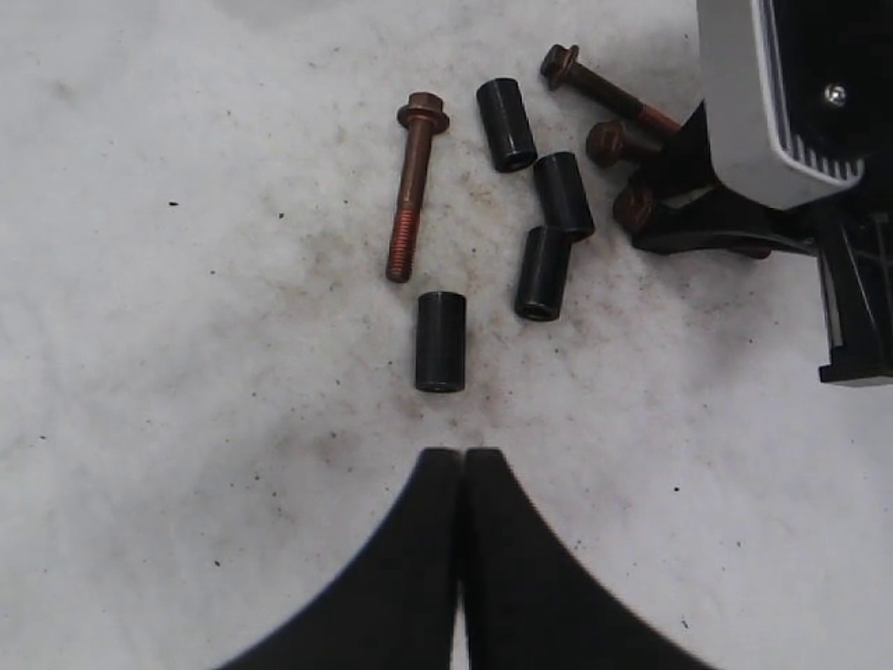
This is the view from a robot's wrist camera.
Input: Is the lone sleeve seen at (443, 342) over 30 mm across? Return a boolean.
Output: False
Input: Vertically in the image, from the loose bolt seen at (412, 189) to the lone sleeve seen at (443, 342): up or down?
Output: Down.
